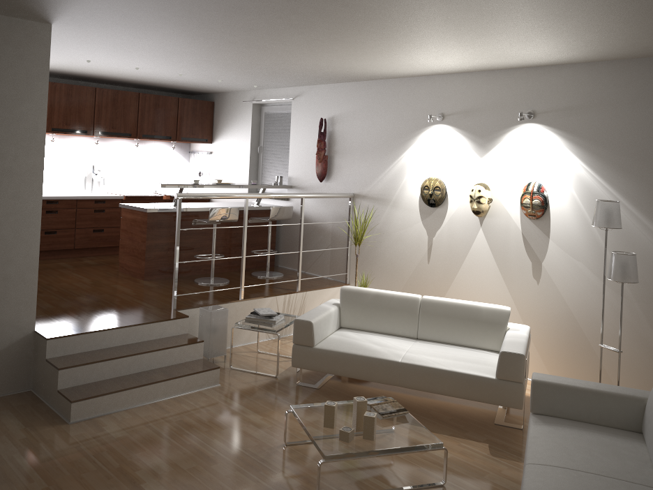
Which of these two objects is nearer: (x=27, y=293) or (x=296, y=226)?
(x=27, y=293)

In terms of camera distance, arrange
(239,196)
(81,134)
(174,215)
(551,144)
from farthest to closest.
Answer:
(81,134), (174,215), (239,196), (551,144)

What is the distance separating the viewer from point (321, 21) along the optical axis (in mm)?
3970

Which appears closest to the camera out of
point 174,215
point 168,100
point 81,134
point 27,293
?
point 27,293

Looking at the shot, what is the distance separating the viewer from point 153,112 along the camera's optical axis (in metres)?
8.34

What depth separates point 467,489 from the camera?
149 inches

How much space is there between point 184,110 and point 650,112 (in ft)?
20.1

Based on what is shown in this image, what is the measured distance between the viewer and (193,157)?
9405 mm

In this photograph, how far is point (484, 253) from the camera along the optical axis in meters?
5.93

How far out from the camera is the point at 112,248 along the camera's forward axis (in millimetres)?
8278

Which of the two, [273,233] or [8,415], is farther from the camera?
[273,233]

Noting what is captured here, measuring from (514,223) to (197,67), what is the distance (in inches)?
143

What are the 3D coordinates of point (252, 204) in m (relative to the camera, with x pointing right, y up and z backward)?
(-0.97, 0.54, -8.08)

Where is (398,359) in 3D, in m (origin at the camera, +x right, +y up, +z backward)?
(0.54, -0.85, -4.81)

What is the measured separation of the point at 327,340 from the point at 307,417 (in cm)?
119

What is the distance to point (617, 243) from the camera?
5.04m

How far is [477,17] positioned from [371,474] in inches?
112

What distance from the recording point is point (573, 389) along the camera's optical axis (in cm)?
386

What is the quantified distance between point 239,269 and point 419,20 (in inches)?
179

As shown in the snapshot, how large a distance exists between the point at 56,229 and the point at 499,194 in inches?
212

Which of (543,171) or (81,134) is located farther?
(81,134)

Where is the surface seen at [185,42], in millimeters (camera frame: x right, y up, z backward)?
(-1195, 1703, -4978)

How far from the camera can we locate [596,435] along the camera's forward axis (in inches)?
143
